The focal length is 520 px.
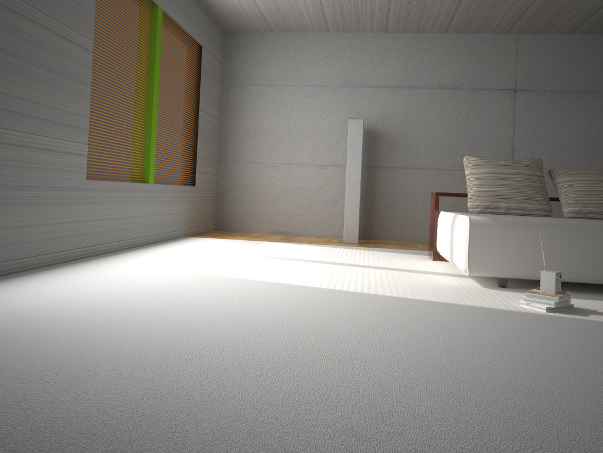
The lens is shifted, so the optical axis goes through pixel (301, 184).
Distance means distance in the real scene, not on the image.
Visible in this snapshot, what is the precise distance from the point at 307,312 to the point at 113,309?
3.25ft

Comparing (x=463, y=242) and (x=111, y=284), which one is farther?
(x=463, y=242)

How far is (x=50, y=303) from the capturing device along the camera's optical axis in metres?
2.71

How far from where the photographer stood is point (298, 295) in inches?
127

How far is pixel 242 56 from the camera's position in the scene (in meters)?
8.21

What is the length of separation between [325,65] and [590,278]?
5270 millimetres

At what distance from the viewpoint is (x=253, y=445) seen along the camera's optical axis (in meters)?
1.30

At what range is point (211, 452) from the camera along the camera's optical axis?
4.10 feet

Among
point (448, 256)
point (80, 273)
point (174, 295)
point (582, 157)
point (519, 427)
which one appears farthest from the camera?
point (582, 157)

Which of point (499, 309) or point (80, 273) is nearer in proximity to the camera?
point (499, 309)

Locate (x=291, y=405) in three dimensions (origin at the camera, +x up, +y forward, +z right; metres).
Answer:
(-0.66, 1.55, -0.03)

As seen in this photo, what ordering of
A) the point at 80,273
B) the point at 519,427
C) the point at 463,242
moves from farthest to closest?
the point at 463,242
the point at 80,273
the point at 519,427

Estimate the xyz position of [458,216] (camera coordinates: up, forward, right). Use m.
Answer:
(-0.26, 4.32, 1.30)

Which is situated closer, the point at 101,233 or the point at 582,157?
the point at 101,233

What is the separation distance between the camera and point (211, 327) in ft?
7.83

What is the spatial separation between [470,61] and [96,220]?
19.0 ft

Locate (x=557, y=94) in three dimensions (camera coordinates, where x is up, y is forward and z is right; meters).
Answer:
(1.31, 7.61, 3.74)

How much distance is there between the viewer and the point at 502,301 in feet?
11.0

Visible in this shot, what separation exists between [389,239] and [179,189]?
3245mm

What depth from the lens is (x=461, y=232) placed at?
4.03 m

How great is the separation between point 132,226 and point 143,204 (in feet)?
1.09

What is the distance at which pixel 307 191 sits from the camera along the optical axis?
804cm

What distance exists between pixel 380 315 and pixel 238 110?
19.3ft
